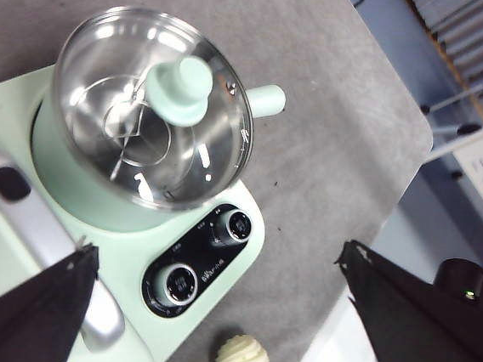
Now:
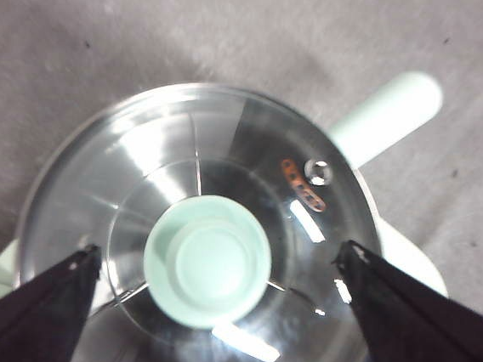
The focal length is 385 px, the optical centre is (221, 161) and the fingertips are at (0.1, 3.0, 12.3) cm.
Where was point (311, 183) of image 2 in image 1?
[229, 90]
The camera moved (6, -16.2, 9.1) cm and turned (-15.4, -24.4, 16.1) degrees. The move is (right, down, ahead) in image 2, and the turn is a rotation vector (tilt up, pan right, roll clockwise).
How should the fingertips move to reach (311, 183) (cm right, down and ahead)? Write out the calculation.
Same point in image 1: (229, 90)
Lens distortion: small
Without the rotation = (229, 90) rotated by (15.4, 24.4, -16.1) degrees = (371, -65)
Parallax in y = -65 − 183 = -248 px
Pixels from centre = -65 − 161 = -226 px
Depth = (focal length × move down − pixels from centre × move ahead) ÷ parallax = (385 × (-16.2) − (-226) × 9.1) ÷ (-248) = (-6237 − (-2056.6)) ÷ (-248) = -4180.4 ÷ (-248) = 16.9 cm
Right of the camera = (x − centre x) × depth ÷ focal length = (311 − 221) × 16.9 ÷ 385 = 4.0 cm
Down from the camera = (y − centre y) × depth ÷ focal length = (183 − 161) × 16.9 ÷ 385 = 1.0 cm
Offset = (right, down, depth) − fingertips = (4.0, 1.0, 16.9) − (0.1, 3.0, 12.3) = (3.9, -2.0, 4.6) cm
Would closing now pinch that exact spot? no
